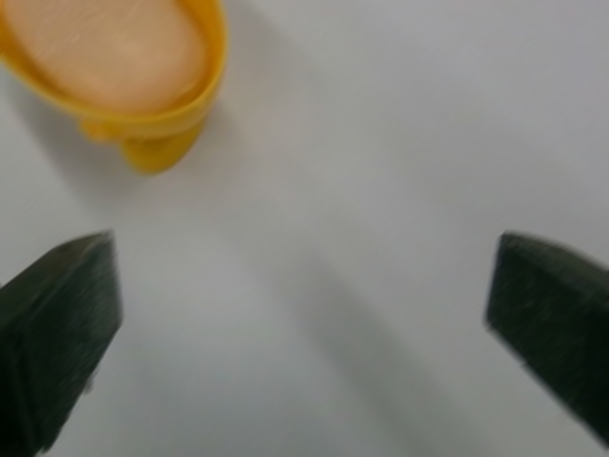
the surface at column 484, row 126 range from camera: 7.3 in
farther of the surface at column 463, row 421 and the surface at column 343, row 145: the surface at column 343, row 145
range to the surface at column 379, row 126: 7.3 in
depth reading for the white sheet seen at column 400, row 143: 7.2 in
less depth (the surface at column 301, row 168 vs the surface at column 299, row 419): the surface at column 299, row 419
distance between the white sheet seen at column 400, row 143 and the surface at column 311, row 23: 3.1 in
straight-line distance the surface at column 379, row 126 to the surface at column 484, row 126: 1.8 in
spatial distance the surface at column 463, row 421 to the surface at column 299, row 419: 2.2 in
